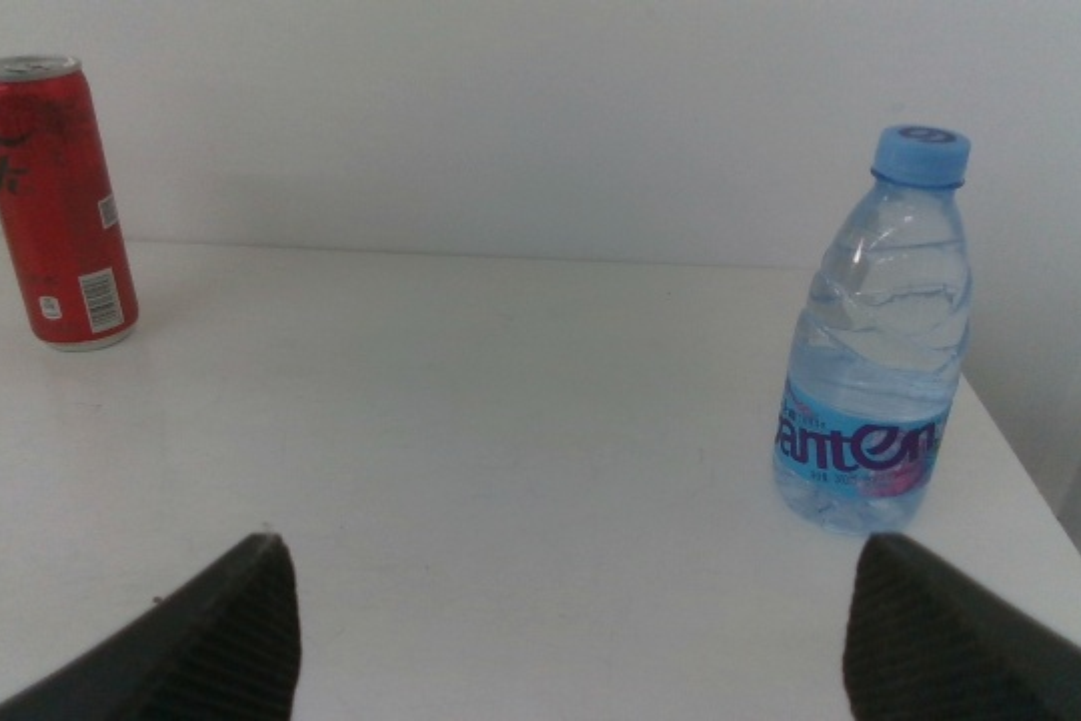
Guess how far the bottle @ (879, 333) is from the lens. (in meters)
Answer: 0.347 m
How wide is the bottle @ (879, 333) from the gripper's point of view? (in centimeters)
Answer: 6.3 cm
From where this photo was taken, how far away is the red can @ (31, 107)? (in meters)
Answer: 0.442 m
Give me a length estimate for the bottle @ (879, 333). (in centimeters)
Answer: 16.5 cm
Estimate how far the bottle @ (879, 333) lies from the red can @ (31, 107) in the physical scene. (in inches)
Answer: 15.9 in
